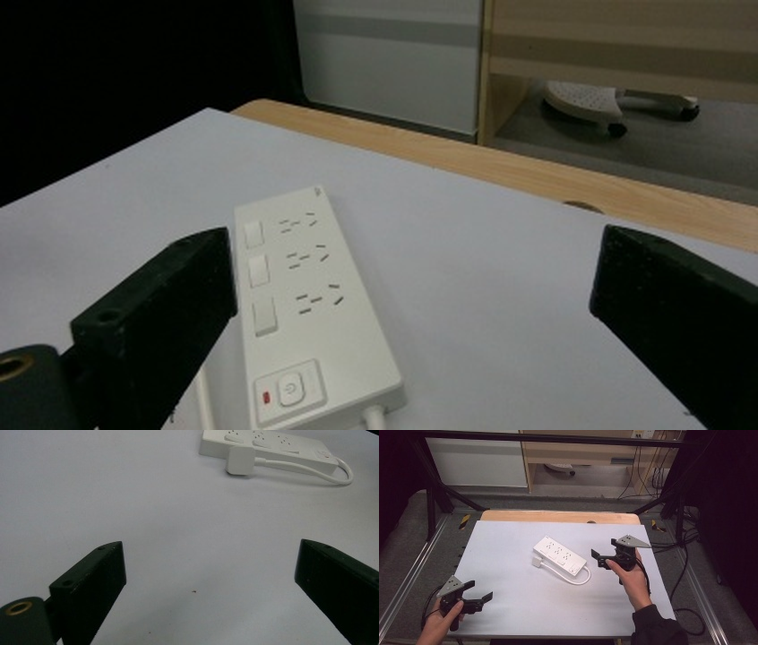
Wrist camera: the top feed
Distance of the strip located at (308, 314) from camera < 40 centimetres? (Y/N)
Y
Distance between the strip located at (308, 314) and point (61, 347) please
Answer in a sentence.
From the strip located at (308, 314) to point (61, 347) it is 19.1 centimetres.
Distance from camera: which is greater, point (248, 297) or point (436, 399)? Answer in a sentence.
Ranking point (248, 297) and point (436, 399) by depth, the farther comes out as point (248, 297).
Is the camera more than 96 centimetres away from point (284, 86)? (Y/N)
Y
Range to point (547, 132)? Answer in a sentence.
In camera coordinates, point (547, 132) has a depth of 158.4 centimetres.
